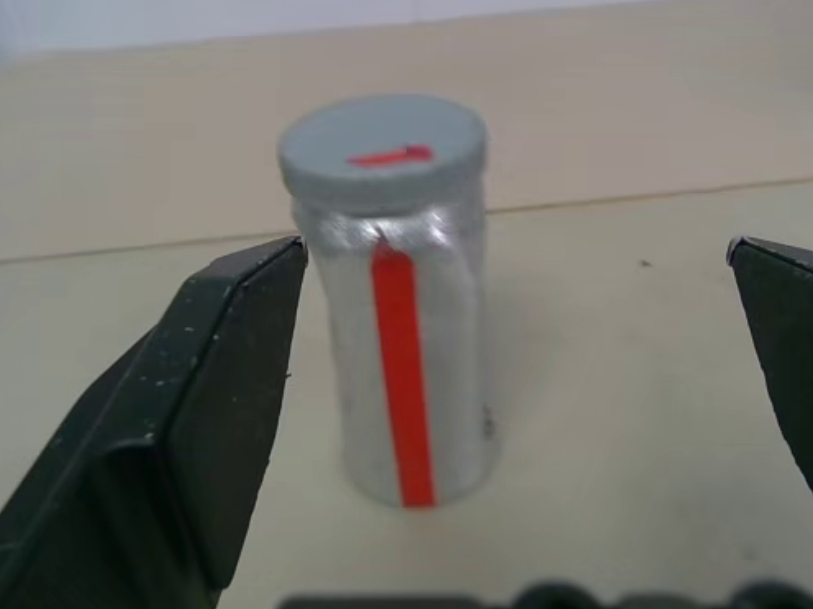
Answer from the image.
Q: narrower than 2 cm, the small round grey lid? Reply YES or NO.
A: NO
